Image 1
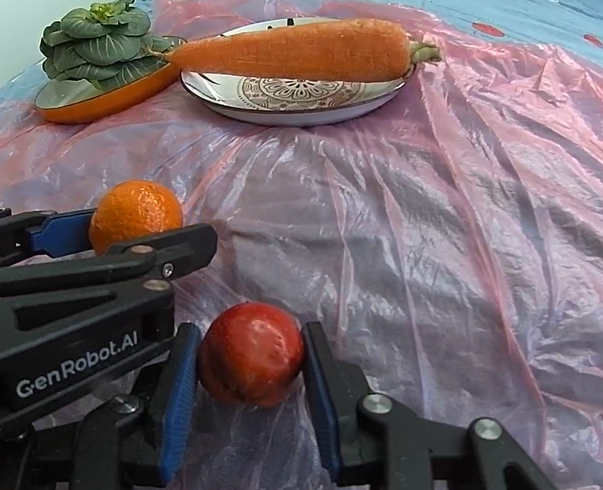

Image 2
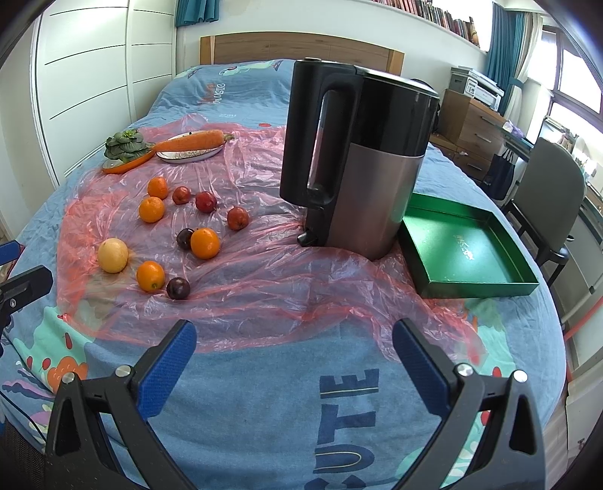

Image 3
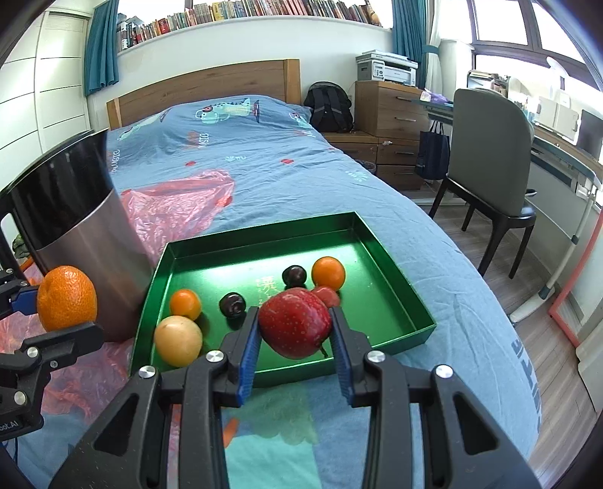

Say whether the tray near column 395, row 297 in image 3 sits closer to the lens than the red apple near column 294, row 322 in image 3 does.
No
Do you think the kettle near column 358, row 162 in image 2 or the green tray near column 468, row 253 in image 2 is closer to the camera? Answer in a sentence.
Comparing how far the kettle near column 358, row 162 in image 2 and the green tray near column 468, row 253 in image 2 are from the camera, the nearer is the kettle.
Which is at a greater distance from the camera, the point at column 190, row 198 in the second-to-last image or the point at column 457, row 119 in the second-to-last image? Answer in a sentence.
Between the point at column 190, row 198 in the second-to-last image and the point at column 457, row 119 in the second-to-last image, the more distant from the lens is the point at column 457, row 119 in the second-to-last image.
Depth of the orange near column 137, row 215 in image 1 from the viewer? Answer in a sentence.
The depth at the orange near column 137, row 215 in image 1 is 13.2 centimetres.
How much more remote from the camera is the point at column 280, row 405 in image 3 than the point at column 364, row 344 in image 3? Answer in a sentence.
Compared with the point at column 364, row 344 in image 3, the point at column 280, row 405 in image 3 is farther from the lens by 8.2 centimetres.
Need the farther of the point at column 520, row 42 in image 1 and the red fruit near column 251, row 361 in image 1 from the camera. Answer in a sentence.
As for the point at column 520, row 42 in image 1 and the red fruit near column 251, row 361 in image 1, the farther away is the point at column 520, row 42 in image 1.
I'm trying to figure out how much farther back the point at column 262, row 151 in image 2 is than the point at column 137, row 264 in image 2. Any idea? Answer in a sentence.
Along the optical axis, the point at column 262, row 151 in image 2 is offset behind the point at column 137, row 264 in image 2 by 22.2 centimetres.
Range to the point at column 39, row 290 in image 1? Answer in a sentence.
The depth at the point at column 39, row 290 in image 1 is 7.9 centimetres.
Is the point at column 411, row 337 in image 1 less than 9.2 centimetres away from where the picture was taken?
No
